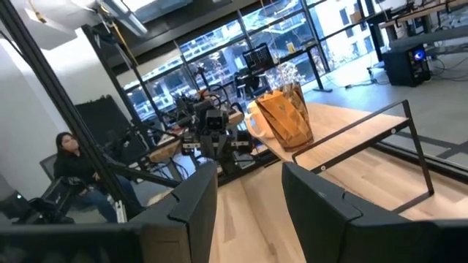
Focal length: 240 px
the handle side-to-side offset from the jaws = 61mm right.
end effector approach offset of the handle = 421mm.
